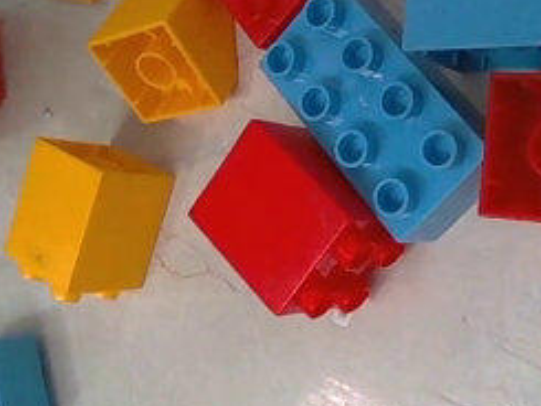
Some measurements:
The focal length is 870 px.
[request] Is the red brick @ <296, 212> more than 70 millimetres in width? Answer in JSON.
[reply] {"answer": false}
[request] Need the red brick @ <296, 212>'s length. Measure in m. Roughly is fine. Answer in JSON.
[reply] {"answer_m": 0.05}
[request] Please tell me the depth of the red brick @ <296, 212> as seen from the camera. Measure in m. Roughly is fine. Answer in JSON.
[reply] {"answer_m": 0.21}
